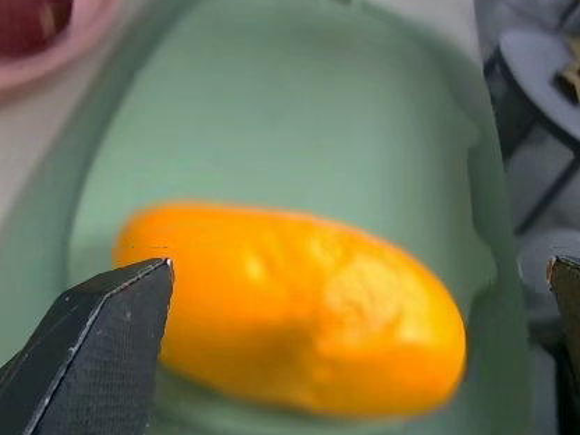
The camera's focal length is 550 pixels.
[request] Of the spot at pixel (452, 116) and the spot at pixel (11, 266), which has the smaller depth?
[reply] The spot at pixel (11, 266).
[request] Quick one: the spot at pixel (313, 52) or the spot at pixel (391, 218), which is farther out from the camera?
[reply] The spot at pixel (313, 52).
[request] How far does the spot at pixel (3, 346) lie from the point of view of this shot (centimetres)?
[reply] 17.0 cm.
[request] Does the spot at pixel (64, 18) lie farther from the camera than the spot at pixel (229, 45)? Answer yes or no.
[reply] No.
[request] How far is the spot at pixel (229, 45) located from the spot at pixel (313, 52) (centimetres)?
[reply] 4.8 cm.
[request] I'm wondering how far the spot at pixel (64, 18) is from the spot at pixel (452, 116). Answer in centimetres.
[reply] 20.2 cm.
